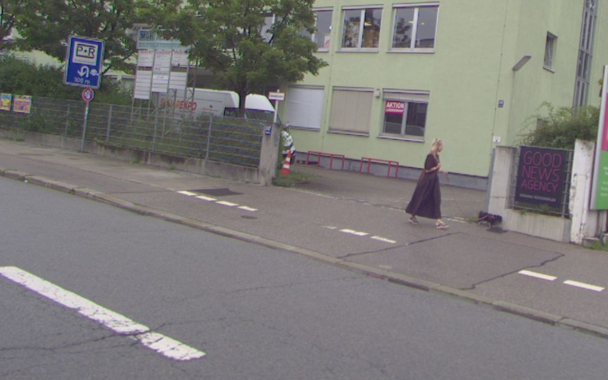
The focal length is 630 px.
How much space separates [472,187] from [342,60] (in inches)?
327

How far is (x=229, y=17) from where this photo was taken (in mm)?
19134

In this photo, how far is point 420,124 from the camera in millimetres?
28411

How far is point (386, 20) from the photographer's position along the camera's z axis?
1013 inches

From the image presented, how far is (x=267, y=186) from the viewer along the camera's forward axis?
1714 cm

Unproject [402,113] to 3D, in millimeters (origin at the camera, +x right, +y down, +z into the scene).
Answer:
(4049, -3007, 25234)

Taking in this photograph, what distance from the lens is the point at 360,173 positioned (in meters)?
25.9

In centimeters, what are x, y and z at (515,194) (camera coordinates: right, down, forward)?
(432, 9, 1238)

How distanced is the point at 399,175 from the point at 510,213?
12907mm

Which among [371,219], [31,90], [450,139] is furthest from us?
[31,90]

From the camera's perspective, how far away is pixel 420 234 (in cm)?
1160

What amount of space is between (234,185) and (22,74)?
13651mm

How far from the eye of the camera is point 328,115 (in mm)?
27933

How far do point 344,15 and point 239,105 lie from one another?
819 centimetres

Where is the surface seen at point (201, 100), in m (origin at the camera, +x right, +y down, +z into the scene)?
(-3.62, -3.15, 23.68)

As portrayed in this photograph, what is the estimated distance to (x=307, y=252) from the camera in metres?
9.66

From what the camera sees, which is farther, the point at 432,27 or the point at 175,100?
the point at 432,27

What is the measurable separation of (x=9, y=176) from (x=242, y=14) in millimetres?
7761

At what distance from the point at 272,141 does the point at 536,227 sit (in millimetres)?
7699

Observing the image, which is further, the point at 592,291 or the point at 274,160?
the point at 274,160

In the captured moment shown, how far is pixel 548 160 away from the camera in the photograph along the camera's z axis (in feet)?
38.9

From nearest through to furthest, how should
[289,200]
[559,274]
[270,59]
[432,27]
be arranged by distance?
[559,274] → [289,200] → [270,59] → [432,27]

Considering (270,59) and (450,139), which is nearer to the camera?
(270,59)
